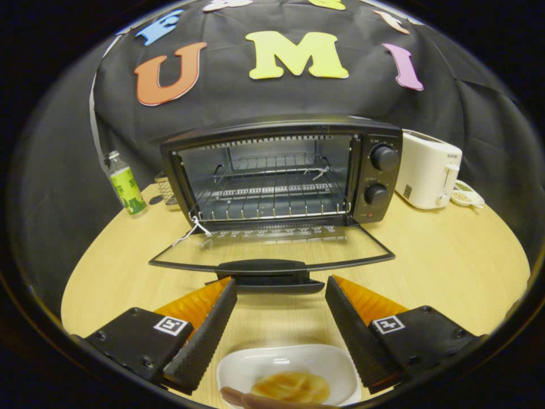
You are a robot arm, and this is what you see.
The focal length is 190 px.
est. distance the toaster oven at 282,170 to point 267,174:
36 mm.
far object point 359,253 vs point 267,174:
Point 267,174.
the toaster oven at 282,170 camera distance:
427 mm.
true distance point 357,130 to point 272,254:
225 mm.
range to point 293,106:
514 mm.
